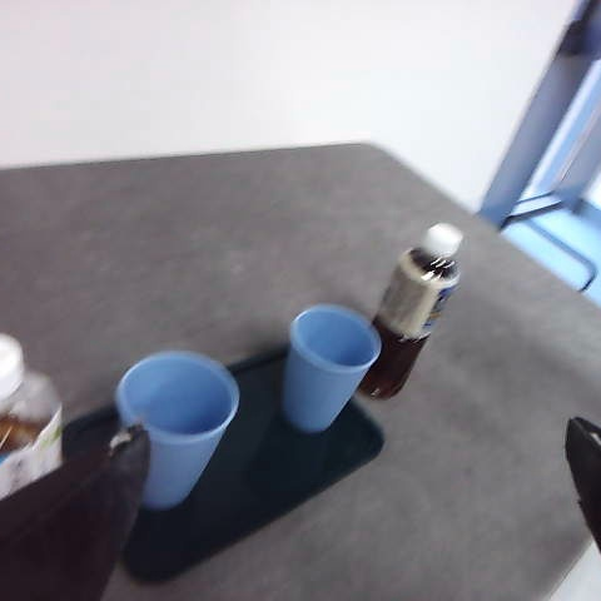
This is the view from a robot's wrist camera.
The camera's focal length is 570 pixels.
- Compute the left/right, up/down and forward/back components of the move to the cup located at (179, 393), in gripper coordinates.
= 147 mm to the left, 160 mm down, 299 mm forward
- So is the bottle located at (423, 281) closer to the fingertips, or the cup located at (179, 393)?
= cup
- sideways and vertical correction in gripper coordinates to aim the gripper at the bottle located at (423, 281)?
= 60 mm to the right, 102 mm down
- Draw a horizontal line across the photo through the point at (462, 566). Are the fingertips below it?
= no
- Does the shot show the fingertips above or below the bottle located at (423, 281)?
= below
